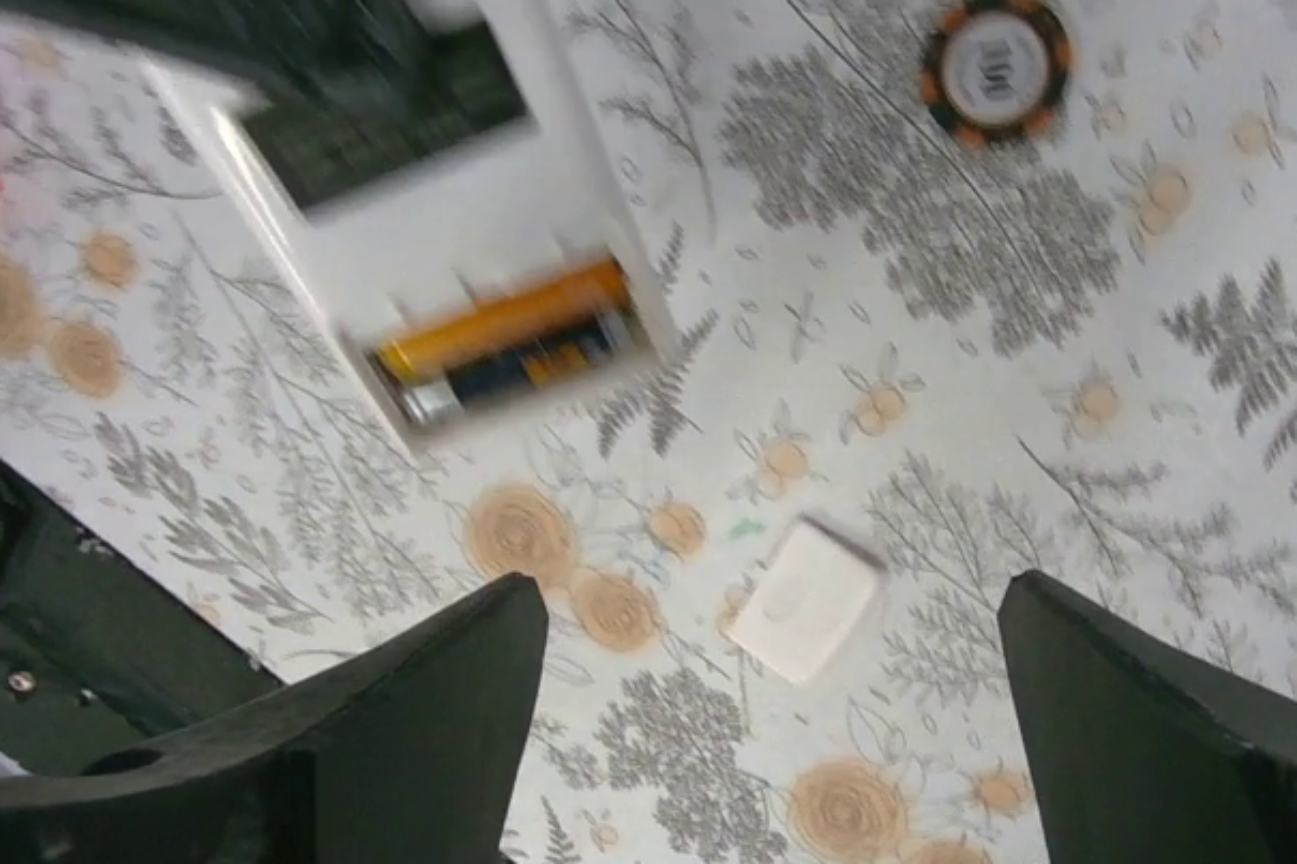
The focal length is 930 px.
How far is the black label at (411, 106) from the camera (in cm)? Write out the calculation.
Actual span: about 3.5 cm
Edge pixels: (271, 164), (506, 68)
Span in the image = sqrt((506 - 271)^2 + (164 - 68)^2) = 254 px
Depth = focal length * actual span / span in the image = 930 * 3.5 / 254 = 12.8 cm
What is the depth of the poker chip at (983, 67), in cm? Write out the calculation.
Actual span: about 3.9 cm
Edge pixels: (922, 67), (1070, 67)
Span in the image = 1070 - 922 = 148 px
Depth = focal length * actual span / span in the image = 930 * 3.9 / 148 = 24.5 cm
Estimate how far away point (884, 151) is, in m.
0.262
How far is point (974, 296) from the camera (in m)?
0.268
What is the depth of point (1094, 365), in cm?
26.6
